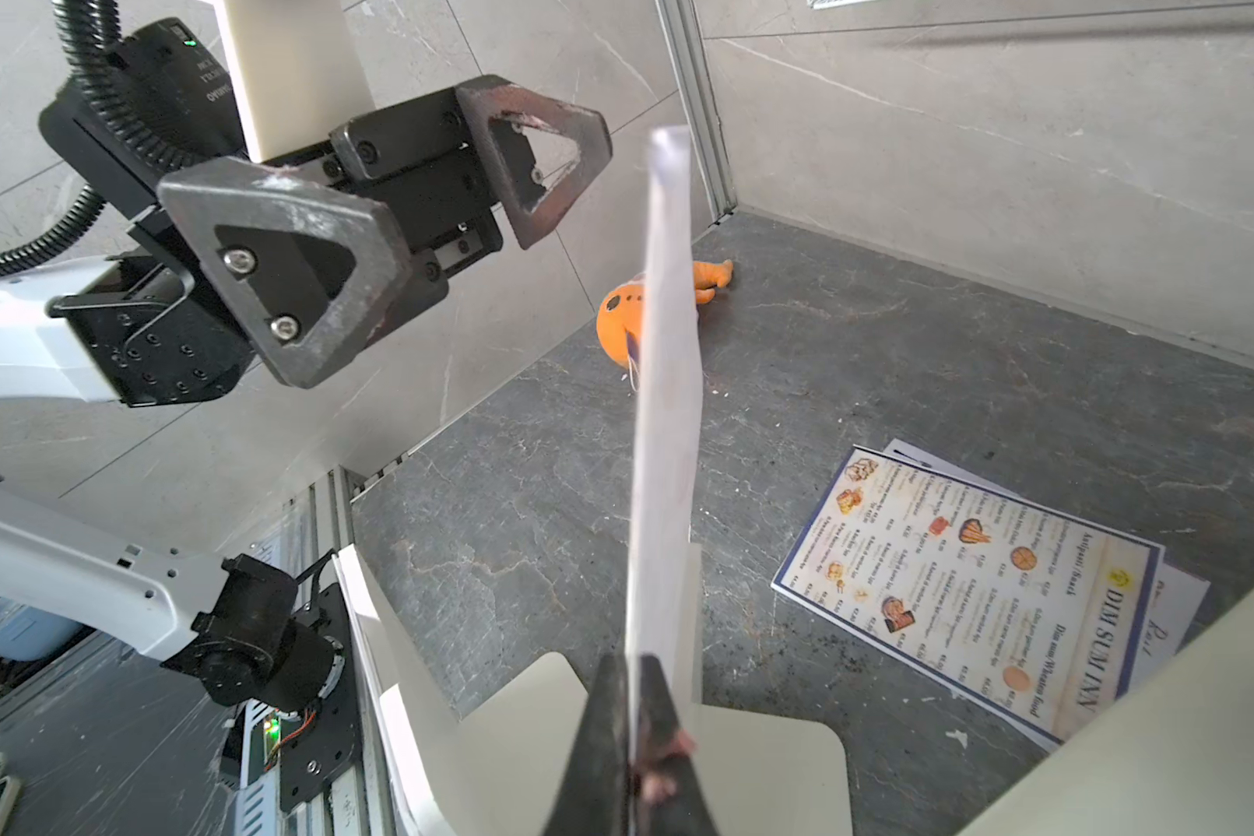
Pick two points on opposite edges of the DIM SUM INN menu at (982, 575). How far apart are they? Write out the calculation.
True size: about 14.1 cm
Edge pixels: (928, 674), (1023, 501)
Size in pixels = sqrt((1023 - 928)^2 + (674 - 501)^2) = 197 px
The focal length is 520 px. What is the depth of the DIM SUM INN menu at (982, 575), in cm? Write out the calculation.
Depth = focal length * true size / size in pixels = 520 * 14.1 / 197 = 37.2 cm
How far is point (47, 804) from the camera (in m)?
0.540
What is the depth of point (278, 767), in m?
0.465
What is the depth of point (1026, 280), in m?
0.528
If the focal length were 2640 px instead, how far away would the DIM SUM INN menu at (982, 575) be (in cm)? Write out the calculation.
Depth = focal length * true size / size in pixels = 2640 * 14.1 / 197 = 189.0 cm
